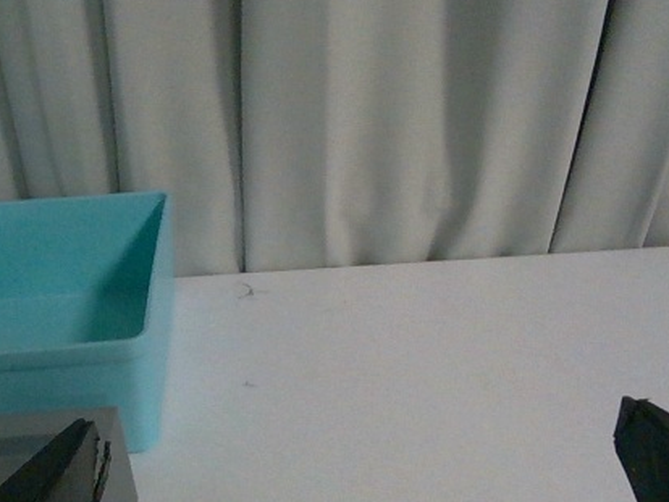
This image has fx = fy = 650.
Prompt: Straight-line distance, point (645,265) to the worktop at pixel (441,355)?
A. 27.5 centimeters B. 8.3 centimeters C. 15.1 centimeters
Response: A. 27.5 centimeters

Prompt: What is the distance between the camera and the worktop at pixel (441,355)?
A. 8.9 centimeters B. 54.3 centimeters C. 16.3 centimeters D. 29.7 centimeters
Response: B. 54.3 centimeters

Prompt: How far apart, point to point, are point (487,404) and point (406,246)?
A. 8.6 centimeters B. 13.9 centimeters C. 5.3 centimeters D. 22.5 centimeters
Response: D. 22.5 centimeters

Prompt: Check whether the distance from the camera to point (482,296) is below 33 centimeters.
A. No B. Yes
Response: A. No

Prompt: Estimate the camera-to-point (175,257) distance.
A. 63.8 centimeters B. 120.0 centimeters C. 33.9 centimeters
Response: A. 63.8 centimeters

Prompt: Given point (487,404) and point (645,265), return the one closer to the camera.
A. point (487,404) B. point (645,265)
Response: A. point (487,404)

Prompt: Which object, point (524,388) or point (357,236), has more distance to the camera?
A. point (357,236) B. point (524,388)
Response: A. point (357,236)

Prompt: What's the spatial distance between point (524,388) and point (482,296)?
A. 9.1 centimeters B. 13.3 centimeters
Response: B. 13.3 centimeters

